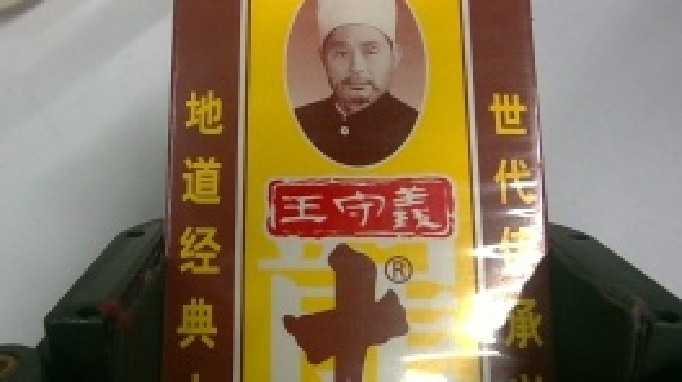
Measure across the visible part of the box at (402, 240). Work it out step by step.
Actual size ≈ 5.1 cm
Edges: (169, 240), (543, 240)
Size in the image = 543 − 169 = 374 px
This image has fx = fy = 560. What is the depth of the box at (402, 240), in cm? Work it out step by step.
Distance = focal length × actual size ÷ size in the image = 560 × 5.1 ÷ 374 = 7.6 cm
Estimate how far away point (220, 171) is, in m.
0.08
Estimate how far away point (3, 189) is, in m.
0.15
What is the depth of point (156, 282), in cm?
7.4
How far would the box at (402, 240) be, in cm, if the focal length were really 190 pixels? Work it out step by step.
Distance = focal length × actual size ÷ size in the image = 190 × 5.1 ÷ 374 = 2.6 cm
